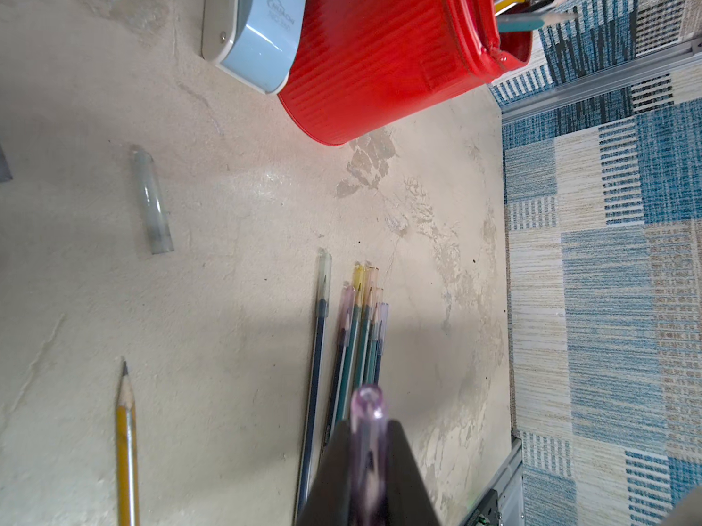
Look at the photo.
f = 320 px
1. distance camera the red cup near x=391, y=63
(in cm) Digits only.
17.9
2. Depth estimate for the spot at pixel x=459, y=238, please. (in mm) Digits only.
471
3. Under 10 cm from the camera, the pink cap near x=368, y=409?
yes
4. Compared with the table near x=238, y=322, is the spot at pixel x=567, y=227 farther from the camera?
yes
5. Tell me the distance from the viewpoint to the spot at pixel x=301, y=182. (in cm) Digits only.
23.9
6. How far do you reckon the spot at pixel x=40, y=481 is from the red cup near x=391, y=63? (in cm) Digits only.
24.0
